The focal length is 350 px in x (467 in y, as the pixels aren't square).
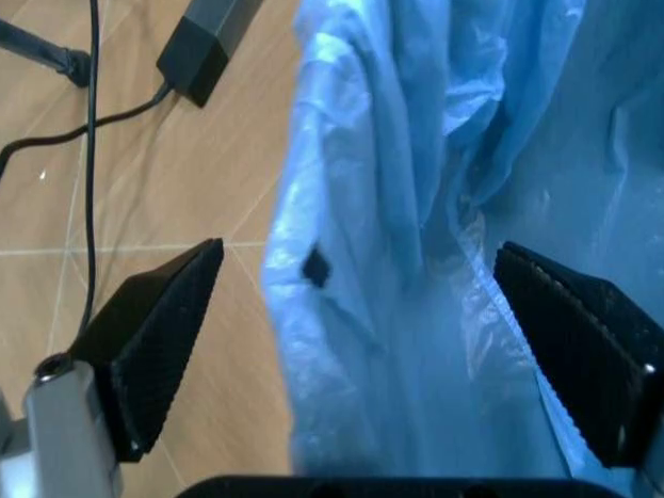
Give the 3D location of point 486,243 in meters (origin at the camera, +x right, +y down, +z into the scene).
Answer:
(0.104, -0.003, 0.231)

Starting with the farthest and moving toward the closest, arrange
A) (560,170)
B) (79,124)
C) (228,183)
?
(79,124) > (228,183) > (560,170)

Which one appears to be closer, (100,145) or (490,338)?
(490,338)

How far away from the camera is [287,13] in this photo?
0.373 meters

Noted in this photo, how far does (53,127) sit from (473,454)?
1.675 feet

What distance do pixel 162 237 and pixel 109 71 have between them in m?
0.182

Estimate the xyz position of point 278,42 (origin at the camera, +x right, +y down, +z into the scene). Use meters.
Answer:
(-0.056, -0.166, 0.367)

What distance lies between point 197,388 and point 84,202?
21.3 cm

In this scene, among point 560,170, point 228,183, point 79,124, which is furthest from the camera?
point 79,124

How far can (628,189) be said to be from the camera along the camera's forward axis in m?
0.204

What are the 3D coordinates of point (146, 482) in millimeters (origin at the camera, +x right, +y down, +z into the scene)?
(-169, 160, 316)

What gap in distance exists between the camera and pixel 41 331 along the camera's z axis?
0.365 meters

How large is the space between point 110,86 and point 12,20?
19.2 centimetres

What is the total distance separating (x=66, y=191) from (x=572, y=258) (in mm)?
488

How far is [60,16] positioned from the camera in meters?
0.442

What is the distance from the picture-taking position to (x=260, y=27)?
0.376 meters

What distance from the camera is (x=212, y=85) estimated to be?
372 mm

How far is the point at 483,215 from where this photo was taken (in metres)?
0.230

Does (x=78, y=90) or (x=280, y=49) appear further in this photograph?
(x=78, y=90)

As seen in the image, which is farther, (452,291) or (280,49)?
(280,49)

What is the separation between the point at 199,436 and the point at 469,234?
0.263 meters

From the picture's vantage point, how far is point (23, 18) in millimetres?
454

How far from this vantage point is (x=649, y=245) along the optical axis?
204 millimetres
